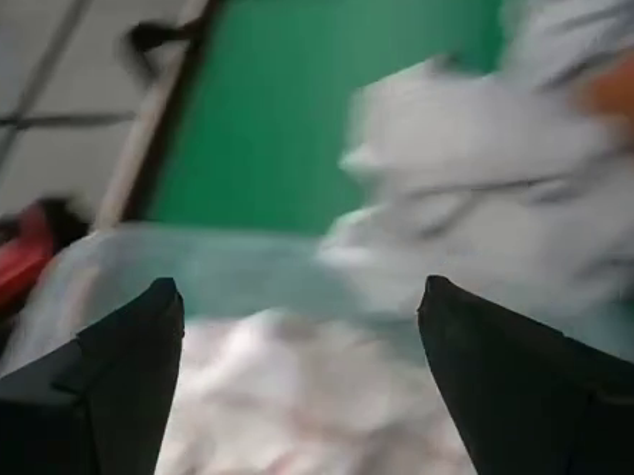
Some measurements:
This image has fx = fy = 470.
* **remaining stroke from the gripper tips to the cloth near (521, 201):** 19.8 centimetres.
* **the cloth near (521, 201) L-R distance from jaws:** 16.5 centimetres right.
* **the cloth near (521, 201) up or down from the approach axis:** Down.
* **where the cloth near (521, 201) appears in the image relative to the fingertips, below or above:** Above.
